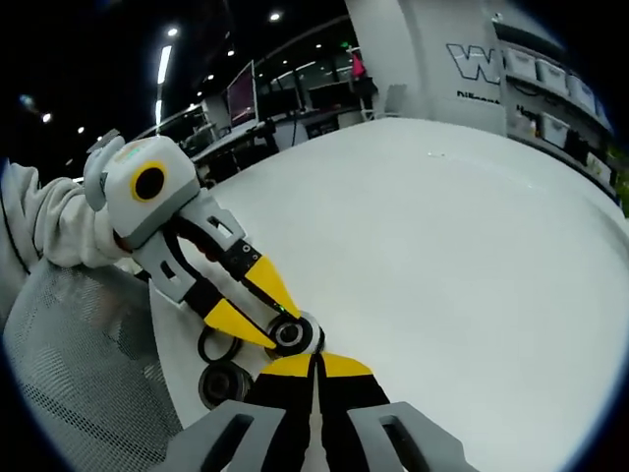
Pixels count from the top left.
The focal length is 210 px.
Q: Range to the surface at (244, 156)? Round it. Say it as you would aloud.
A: Two hundred fifty-five centimetres.
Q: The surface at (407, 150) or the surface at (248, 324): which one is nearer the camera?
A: The surface at (248, 324).
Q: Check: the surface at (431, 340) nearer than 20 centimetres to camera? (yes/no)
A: Yes.
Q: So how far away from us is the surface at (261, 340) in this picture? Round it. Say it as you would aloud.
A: Twelve centimetres.
